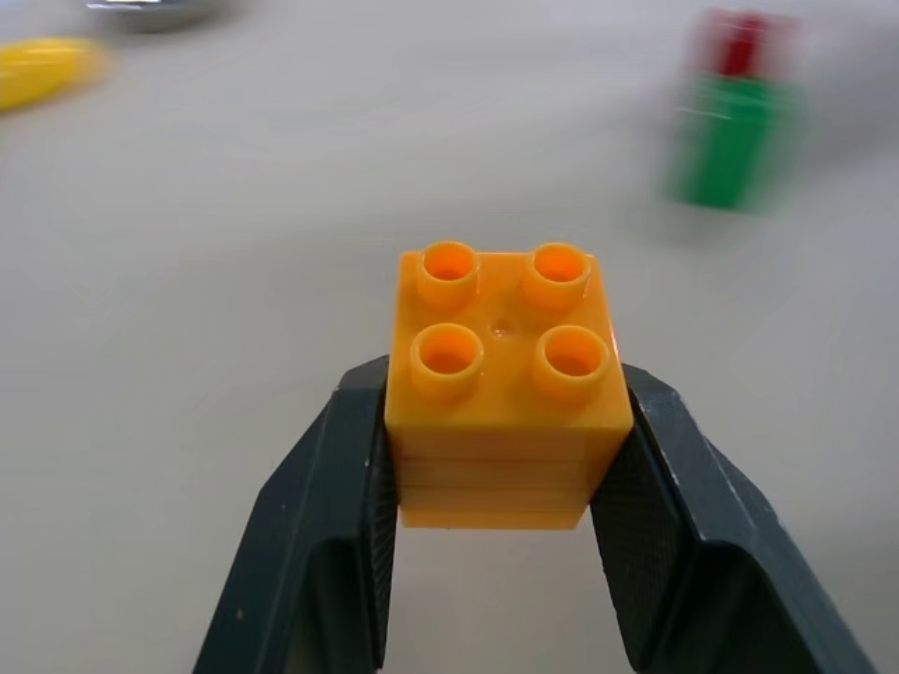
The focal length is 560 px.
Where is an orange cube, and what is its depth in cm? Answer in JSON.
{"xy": [510, 420], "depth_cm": 7.3}
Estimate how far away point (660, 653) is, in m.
0.07
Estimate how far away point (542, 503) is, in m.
0.09
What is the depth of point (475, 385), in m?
0.07
